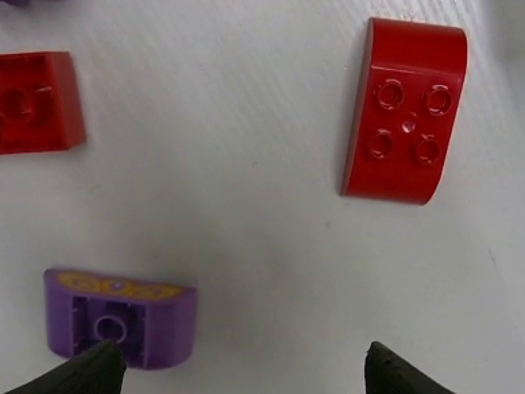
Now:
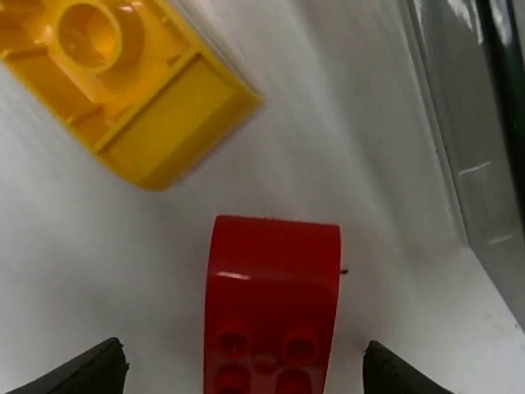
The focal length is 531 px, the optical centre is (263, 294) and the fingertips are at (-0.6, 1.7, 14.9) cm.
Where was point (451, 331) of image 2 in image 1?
out of view
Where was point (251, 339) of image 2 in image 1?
[396, 109]
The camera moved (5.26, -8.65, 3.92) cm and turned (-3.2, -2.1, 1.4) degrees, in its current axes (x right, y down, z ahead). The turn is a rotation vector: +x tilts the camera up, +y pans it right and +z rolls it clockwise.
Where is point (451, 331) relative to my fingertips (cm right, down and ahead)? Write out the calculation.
Match in image 1: out of view, so can't triangulate
Estimated depth ≈ 14.8 cm
Right of the camera = (x − centre x) × depth / focal length = (451 − 263) × 14.8 / 531 = 5.2 cm
Down from the camera = (y − centre y) × depth / focal length = (331 − 294) × 14.8 / 531 = 1.0 cm
Offset = (right, down, depth) − fingertips = (5.2, 1.0, 14.8) − (-0.6, 1.7, 14.9) = (5.8, -0.7, -0.1) cm
Is that point where the fingertips would close? no
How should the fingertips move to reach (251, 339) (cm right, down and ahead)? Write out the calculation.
Match in image 1: (396, 109)
Lens distortion: small
Without the rotation = (396, 109) rotated by (3.2, 2.1, -1.4) degrees = (415, 69)
Parallax in y = 69 − 339 = -270 px
Pixels from centre = 69 − 294 = -225 px
Depth = (focal length × move down − pixels from centre × move ahead) / parallax = (531 × (-8.65) − (-225) × 3.92) / (-270) = (-4593.15 − (-882)) / (-270) = -3711.15 / (-270) = 13.7 cm
Right of the camera = (x − centre x) × depth / focal length = (251 − 263) × 13.7 / 531 = -0.3 cm
Down from the camera = (y − centre y) × depth / focal length = (339 − 294) × 13.7 / 531 = 1.2 cm
Offset = (right, down, depth) − fingertips = (-0.3, 1.2, 13.7) − (-0.6, 1.7, 14.9) = (0.3, -0.5, -1.2) cm
Is that point where the fingertips would close? maybe
